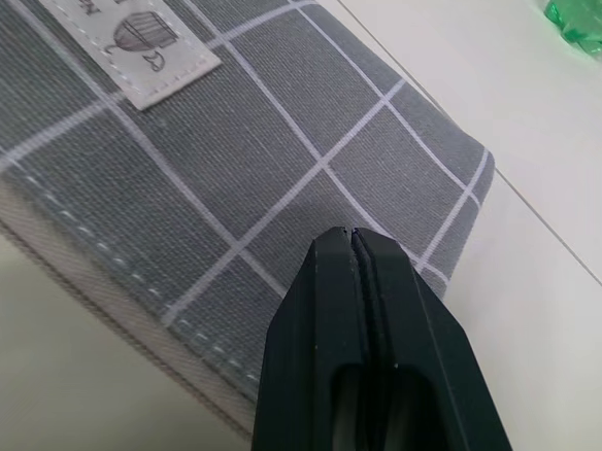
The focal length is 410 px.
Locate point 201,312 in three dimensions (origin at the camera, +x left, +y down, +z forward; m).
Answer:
(0.019, 0.017, 0.078)

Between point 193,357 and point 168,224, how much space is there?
26 mm

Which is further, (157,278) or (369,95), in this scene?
(369,95)

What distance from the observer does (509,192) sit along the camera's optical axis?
0.179m

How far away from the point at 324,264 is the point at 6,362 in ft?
0.189

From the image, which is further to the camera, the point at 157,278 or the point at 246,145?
the point at 246,145

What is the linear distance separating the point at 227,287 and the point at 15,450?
0.142ft

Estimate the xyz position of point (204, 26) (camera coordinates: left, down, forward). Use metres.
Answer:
(0.025, -0.052, 0.105)

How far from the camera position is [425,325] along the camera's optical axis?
6.3cm

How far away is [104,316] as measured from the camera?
73 mm

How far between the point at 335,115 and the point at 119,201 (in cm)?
6.5

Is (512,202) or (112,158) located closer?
(112,158)

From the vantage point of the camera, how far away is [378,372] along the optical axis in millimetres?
59

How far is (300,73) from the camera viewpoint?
11.6cm

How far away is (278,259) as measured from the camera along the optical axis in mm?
93

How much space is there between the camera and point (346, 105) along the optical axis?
120 mm

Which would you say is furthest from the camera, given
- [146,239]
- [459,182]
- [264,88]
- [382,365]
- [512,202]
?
[512,202]

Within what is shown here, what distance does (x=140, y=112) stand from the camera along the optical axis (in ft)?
0.283

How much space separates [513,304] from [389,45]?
0.137 metres

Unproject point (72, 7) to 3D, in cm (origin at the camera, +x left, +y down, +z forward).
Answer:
(5.0, -4.8, 8.8)

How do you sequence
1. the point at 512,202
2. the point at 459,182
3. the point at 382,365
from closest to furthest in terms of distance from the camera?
1. the point at 382,365
2. the point at 459,182
3. the point at 512,202

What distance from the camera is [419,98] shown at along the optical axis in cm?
14.4

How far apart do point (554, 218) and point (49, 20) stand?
0.673 feet
